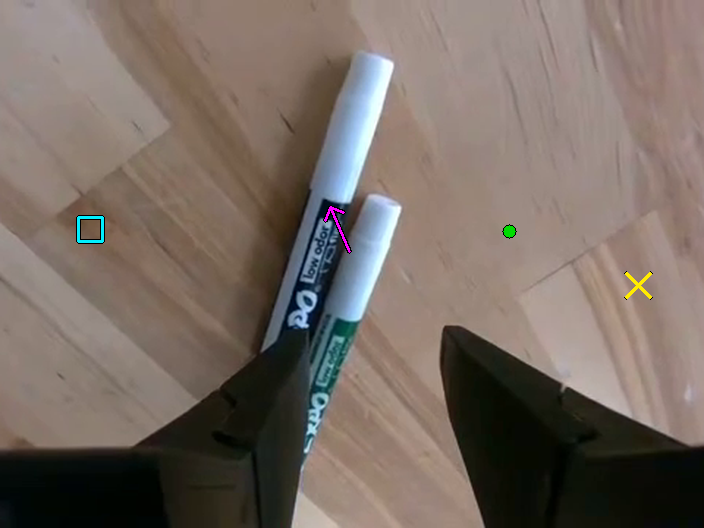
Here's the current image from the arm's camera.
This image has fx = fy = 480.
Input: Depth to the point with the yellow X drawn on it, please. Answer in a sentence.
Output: Seen from the camera, the point with the yellow X drawn on it lies at a depth of 14.4 cm.
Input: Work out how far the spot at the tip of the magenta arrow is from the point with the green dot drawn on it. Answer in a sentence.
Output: In the real scene, the spot at the tip of the magenta arrow and the point with the green dot drawn on it are separated by 5.1 cm, point to point.
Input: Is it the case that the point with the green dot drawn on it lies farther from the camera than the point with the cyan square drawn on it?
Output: Yes
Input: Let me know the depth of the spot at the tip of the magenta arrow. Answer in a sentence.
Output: Relative to the camera, the spot at the tip of the magenta arrow sits at a depth of 10.8 cm.
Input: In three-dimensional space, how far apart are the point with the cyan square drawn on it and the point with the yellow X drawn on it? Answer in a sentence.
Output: The actual distance between the point with the cyan square drawn on it and the point with the yellow X drawn on it is close to 15.1 cm.
